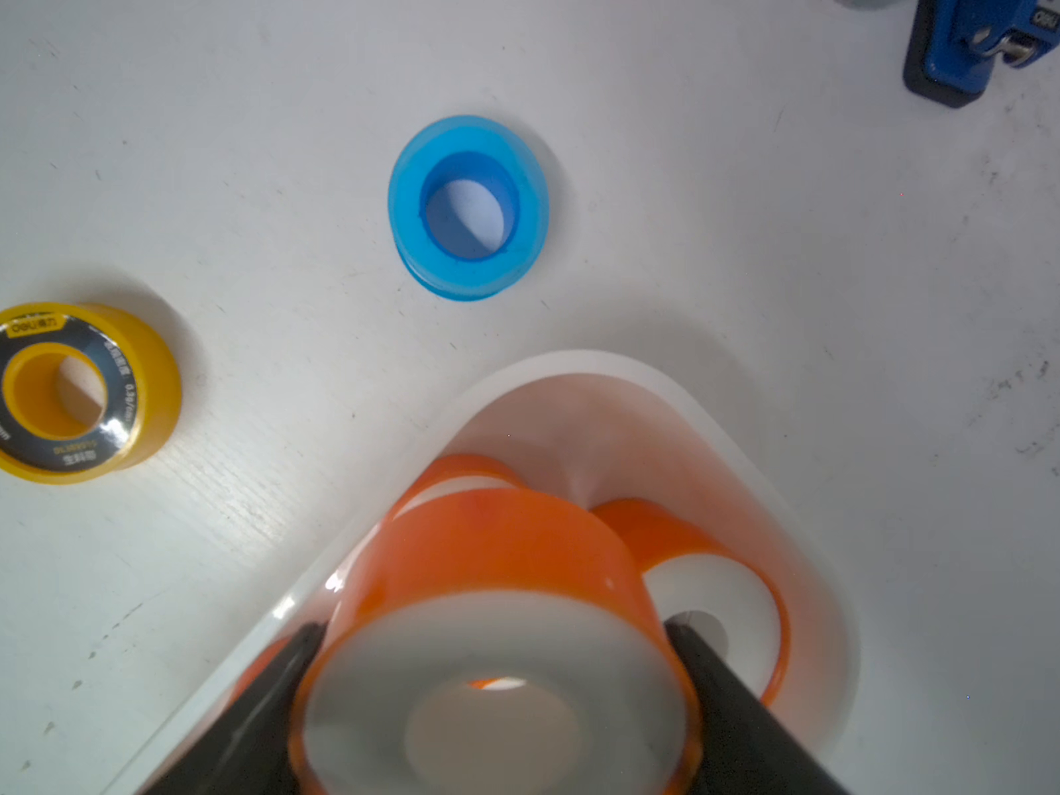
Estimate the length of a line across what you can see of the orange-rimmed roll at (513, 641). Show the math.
Actual size ≈ 5.4 cm
Edge pixels: (325, 641), (667, 641)
Size in the image = 667 - 325 = 342 px
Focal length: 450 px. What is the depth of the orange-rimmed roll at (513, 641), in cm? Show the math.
Distance from the camera = focal length × actual size / size in the image = 450 × 5.4 / 342 = 7.1 cm
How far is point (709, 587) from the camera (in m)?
0.142
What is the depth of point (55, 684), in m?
0.166
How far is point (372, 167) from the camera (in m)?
0.164
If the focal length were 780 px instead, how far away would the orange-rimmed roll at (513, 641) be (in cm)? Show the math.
Distance from the camera = focal length × actual size / size in the image = 780 × 5.4 / 342 = 12.3 cm
